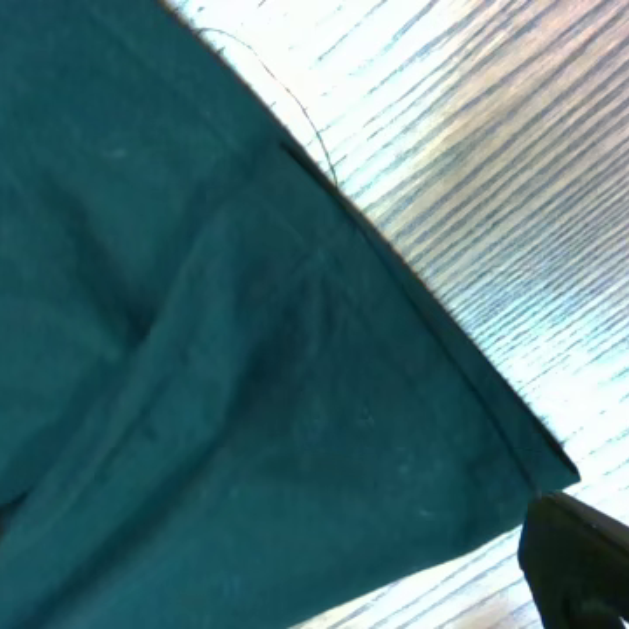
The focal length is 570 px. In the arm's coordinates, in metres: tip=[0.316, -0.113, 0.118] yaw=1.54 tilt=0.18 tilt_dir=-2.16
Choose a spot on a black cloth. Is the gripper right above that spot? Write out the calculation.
Black cloth: at (62, 306)
Spot straight below the gripper: (309, 299)
Error right in the picture ≈ -0.099 m
Error up in the picture ≈ -0.009 m
Picture right, in the arm's axes = (cos(yaw), sin(yaw)) = (cos(1.54), sin(1.54)) = (0.031, 1.000)
Picture up, in the arm's axes = (-sin(yaw), cos(yaw)) = (-1.000, 0.031)
Move = error right * picture right + error up * picture up = -0.099 * (0.031, 1.000) + (-0.009) * (-1.000, 0.031) = (0.006, -0.099) m
New position = tip + move = (0.316, -0.113) + (0.006, -0.099) = (0.322, -0.212) m
Length of the move = sqrt(0.006^2 + (-0.099)^2) = 0.099 m
Lined up (within 0.02 m)? 0.099 >= 0.02, so no
